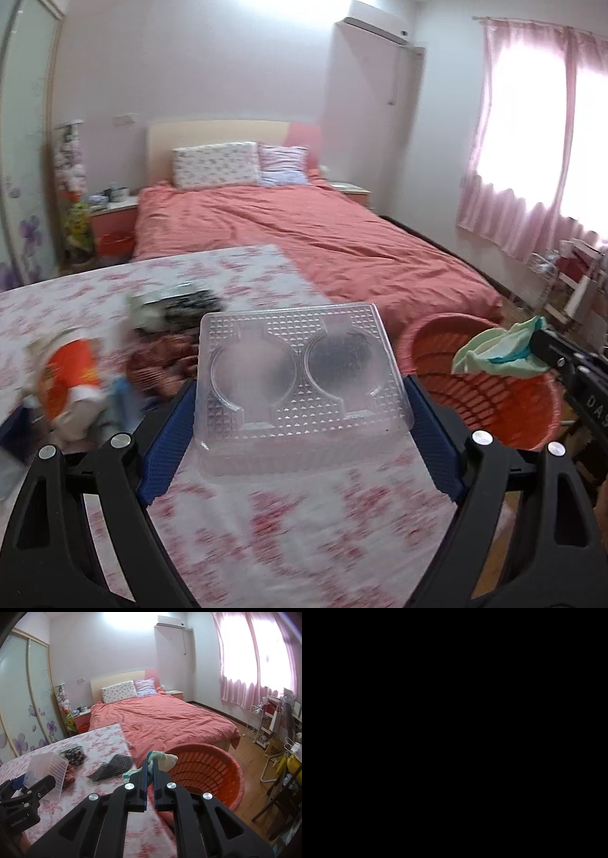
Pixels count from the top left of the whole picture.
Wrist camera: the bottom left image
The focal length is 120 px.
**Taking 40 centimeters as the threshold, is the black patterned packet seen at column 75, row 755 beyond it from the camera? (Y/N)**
N

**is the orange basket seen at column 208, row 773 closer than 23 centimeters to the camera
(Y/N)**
N

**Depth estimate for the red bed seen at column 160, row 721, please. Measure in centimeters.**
Approximately 116.2 centimeters

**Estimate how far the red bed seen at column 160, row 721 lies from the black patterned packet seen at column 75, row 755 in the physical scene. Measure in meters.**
Approximately 0.942 meters

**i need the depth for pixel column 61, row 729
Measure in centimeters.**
Approximately 196.4 centimeters

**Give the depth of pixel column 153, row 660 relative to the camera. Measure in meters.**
Approximately 2.279 meters

